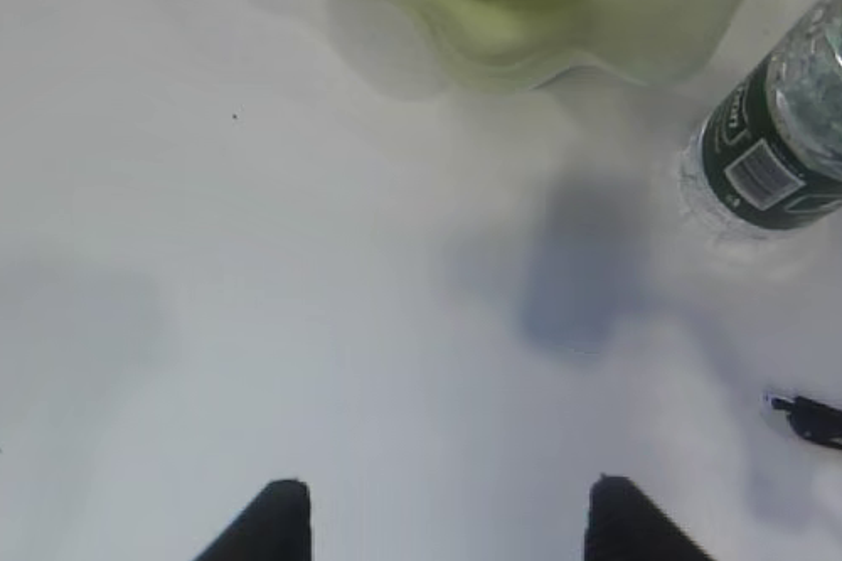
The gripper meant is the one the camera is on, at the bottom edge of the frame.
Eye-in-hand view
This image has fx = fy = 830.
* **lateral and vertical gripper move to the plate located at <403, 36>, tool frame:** left: 1 inch; up: 2 inches
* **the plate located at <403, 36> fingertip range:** 11 inches
